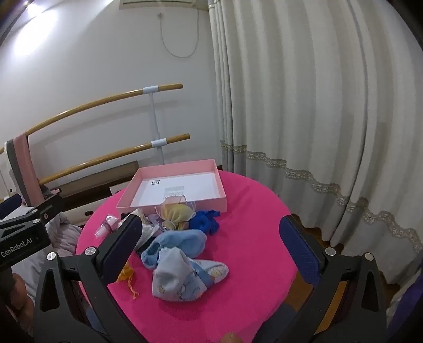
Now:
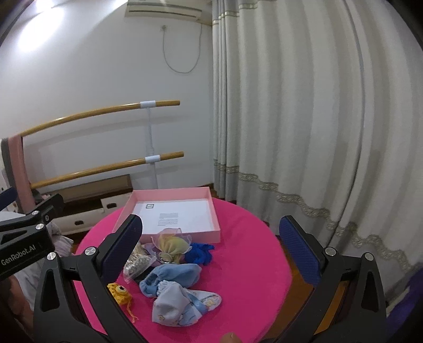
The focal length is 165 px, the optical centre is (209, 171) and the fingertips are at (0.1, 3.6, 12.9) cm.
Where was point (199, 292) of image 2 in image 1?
[204, 261]
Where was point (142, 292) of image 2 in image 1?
[143, 264]
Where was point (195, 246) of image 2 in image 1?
[200, 213]
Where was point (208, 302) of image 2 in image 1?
[214, 272]
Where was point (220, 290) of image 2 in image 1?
[227, 259]
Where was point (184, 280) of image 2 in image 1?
[188, 248]
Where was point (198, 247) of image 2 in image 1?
[203, 213]
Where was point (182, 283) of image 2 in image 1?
[186, 251]
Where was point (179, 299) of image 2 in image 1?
[179, 266]
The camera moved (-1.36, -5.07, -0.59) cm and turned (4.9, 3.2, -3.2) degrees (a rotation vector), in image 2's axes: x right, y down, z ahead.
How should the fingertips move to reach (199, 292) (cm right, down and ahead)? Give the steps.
In image 1: (204, 261)
Lens distortion: too large to triangulate
Estimated depth ≈ 24.6 cm
Right of the camera ≈ -1.9 cm
Down from the camera ≈ 22.9 cm
From the fingertips = (right, down, depth) - fingertips = (-1.9, 22.9, 24.6) - (0.1, 3.6, 12.9) = (-2.0, 19.3, 11.7) cm
Is that point where the fingertips would close? no
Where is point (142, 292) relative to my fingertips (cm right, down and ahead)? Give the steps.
In image 1: (143, 264)
Lens distortion: too large to triangulate
Estimated depth ≈ 22.9 cm
Right of the camera ≈ -12.9 cm
Down from the camera ≈ 23.1 cm
From the fingertips = (right, down, depth) - fingertips = (-12.9, 23.1, 22.9) - (0.1, 3.6, 12.9) = (-13.0, 19.5, 10.0) cm
Is that point where the fingertips would close? no
